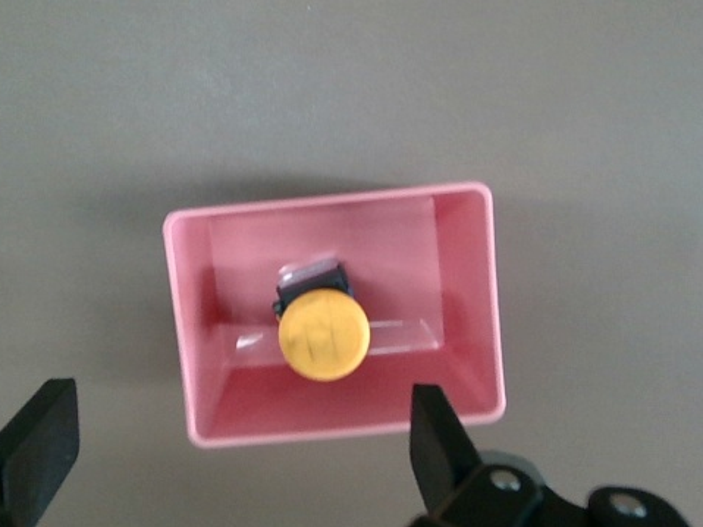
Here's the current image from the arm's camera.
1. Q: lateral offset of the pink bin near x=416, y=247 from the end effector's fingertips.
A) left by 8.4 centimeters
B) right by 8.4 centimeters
B) right by 8.4 centimeters
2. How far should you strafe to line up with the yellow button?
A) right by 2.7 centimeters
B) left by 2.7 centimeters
A) right by 2.7 centimeters
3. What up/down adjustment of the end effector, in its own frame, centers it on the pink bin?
Up by 1.0 centimeters.
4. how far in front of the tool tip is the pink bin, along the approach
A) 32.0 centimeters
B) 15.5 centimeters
B) 15.5 centimeters
